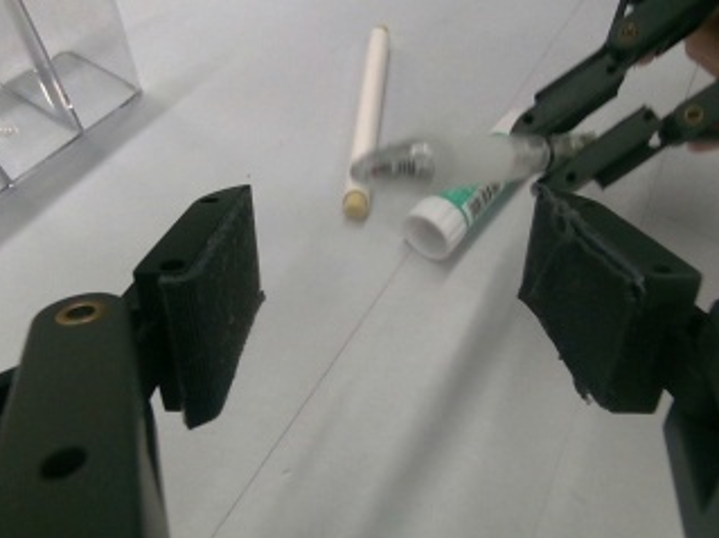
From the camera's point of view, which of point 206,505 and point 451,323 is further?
point 451,323

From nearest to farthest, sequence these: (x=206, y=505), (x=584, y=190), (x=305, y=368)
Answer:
(x=206, y=505)
(x=305, y=368)
(x=584, y=190)

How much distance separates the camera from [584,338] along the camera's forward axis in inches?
3.54

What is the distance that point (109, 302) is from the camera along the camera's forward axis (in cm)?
7.9

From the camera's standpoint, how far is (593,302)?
0.09 metres

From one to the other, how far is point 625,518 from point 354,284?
0.441 feet

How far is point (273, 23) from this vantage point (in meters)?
0.31

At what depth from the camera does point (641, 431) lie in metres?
0.19

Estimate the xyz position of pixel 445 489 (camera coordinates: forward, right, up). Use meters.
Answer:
(0.173, 0.030, -0.078)

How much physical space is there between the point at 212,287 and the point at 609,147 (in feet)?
0.42

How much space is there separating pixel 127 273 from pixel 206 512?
0.10 metres

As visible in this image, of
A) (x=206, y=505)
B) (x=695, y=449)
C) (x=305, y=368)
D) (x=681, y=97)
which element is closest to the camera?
(x=695, y=449)

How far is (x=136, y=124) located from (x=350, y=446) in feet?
0.63

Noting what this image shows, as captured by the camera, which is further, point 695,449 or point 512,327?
point 512,327

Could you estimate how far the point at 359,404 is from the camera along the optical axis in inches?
7.32

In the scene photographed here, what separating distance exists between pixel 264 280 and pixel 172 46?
0.555ft

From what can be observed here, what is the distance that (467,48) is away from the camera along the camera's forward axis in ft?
1.04

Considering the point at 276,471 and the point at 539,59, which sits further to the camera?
the point at 539,59

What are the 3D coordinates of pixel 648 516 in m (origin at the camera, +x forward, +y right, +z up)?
(0.176, 0.105, -0.090)

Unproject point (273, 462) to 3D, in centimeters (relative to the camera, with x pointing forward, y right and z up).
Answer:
(17.2, -3.0, -6.8)

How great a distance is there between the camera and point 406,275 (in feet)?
0.72

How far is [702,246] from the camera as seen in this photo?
9.79 inches

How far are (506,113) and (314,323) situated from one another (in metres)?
0.17
